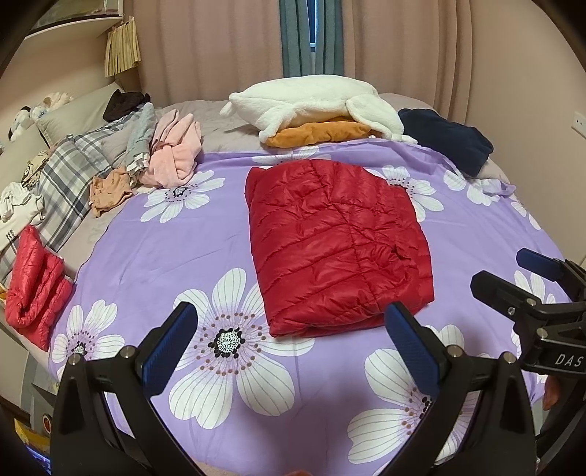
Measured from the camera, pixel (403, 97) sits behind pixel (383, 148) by three hundred thirty-three millimetres.
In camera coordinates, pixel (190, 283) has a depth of two hundred ninety-nine millimetres.
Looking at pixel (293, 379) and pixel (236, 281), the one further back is pixel (236, 281).
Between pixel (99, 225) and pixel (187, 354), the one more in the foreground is pixel (187, 354).
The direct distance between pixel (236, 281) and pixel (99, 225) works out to four hundred fifty-three millimetres.
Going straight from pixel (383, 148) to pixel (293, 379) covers five hundred one millimetres.
